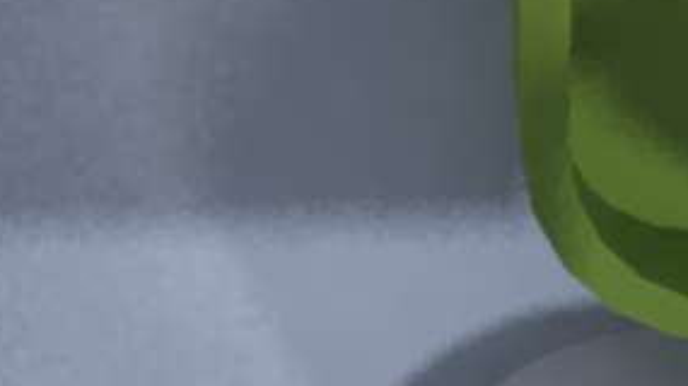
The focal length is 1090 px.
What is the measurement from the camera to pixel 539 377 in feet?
0.587

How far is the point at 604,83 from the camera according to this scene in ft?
0.522

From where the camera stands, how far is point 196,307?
0.185 metres

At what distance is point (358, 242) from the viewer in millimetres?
177

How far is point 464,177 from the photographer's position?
6.73 inches

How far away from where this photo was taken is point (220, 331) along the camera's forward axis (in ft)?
0.614
